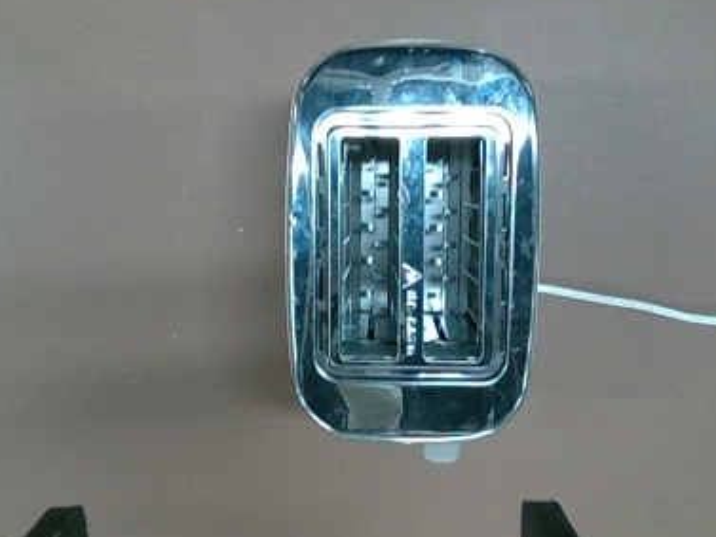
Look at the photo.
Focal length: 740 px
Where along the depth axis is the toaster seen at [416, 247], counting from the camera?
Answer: The camera is 45.2 centimetres from the toaster seen at [416, 247].
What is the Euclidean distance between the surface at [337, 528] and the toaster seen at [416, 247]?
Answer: Around 33.3 centimetres, point to point.
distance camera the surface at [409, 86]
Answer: I'd estimate 43.4 centimetres.
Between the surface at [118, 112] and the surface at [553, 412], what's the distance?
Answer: It's about 45.8 centimetres.
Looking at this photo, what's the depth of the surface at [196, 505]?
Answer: 67.0 centimetres.
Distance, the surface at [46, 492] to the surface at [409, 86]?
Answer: It comes to 50.4 centimetres.
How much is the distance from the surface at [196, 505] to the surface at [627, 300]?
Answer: Straight line: 42.3 centimetres.
